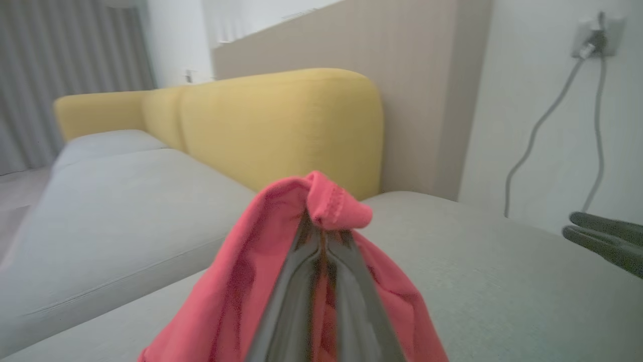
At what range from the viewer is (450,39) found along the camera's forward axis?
576 millimetres

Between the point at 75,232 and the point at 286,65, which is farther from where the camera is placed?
the point at 286,65

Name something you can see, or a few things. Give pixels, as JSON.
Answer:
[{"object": "red cloth", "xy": [251, 281]}]

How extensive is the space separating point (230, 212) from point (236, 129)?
366 mm

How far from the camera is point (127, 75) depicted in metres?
2.783

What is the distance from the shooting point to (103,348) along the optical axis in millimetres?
249

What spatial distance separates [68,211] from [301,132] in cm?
62.5

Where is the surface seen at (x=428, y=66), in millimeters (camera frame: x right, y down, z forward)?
(278, -326, 630)

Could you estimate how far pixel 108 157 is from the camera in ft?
3.772

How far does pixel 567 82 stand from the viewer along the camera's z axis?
1.801ft

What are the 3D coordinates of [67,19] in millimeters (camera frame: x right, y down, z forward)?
(-2601, -1753, 2295)

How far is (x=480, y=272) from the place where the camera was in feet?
1.144

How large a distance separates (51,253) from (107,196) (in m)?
0.258

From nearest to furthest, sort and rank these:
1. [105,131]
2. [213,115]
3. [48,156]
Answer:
1. [213,115]
2. [105,131]
3. [48,156]

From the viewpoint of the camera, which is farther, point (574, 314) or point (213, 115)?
point (213, 115)

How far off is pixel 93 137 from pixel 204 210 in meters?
1.852

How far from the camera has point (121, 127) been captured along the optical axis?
2.137 m

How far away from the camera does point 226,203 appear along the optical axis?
0.639 meters
